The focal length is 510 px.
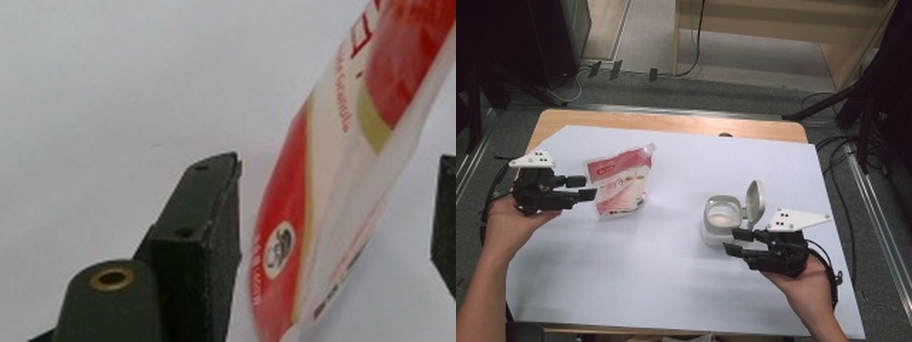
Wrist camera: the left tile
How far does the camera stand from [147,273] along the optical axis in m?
0.08

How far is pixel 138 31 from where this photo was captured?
12.34 inches

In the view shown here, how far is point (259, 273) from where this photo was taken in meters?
0.20

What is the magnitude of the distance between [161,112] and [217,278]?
0.20 metres

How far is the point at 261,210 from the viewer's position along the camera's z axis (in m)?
0.21

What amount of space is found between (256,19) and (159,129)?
0.12 meters

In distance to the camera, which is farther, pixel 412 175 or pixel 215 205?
pixel 412 175

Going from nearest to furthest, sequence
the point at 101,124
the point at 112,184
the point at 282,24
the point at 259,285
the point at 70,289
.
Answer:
the point at 70,289 < the point at 259,285 < the point at 112,184 < the point at 101,124 < the point at 282,24

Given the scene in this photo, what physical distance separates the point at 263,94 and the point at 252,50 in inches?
1.50

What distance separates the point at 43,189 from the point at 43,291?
1.98 inches

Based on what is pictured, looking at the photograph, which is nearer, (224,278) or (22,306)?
(224,278)

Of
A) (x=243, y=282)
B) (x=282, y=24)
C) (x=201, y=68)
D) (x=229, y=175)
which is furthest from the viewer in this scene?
(x=282, y=24)

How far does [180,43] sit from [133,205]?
119 millimetres

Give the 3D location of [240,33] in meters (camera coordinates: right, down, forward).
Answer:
(0.009, -0.087, 0.325)

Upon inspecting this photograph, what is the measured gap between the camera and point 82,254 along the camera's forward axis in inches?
8.73

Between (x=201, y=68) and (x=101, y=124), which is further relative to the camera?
(x=201, y=68)

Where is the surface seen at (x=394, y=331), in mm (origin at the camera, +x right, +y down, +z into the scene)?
(73, 71, 214)

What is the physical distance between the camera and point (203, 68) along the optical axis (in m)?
0.30

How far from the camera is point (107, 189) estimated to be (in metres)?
0.24

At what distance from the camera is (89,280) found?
0.07 metres

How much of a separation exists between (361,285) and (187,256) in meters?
0.17

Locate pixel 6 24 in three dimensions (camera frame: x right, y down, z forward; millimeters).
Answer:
(-123, -82, 302)

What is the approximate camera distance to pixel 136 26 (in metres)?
0.32
